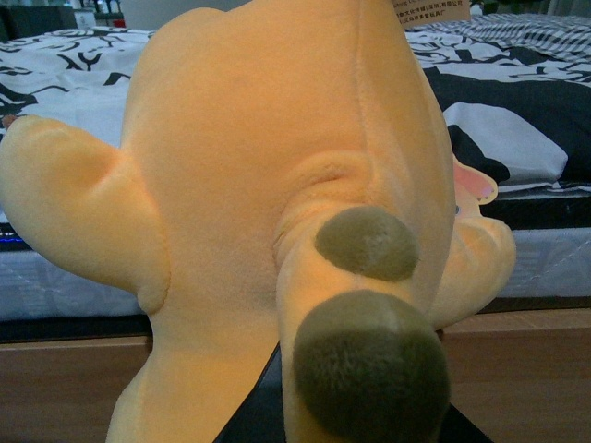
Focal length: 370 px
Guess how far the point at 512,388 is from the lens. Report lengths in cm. 26.7 centimetres
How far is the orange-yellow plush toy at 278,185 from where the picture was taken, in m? 0.094 metres
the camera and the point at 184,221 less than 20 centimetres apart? yes
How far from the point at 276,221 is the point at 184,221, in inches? 1.2 inches
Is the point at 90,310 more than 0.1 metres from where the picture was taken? yes
